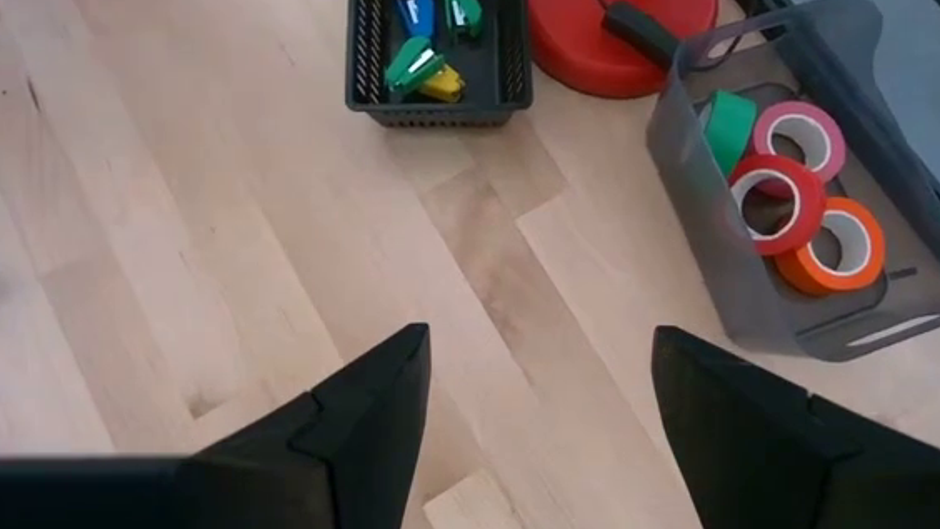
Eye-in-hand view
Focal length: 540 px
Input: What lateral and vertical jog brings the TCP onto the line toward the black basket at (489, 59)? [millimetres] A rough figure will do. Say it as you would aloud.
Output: Seventeen millimetres left, fifty-one millimetres up.
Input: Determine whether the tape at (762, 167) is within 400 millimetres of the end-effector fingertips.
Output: Yes.
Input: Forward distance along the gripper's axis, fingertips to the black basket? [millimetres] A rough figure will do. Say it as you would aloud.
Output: Three hundred twenty-two millimetres.
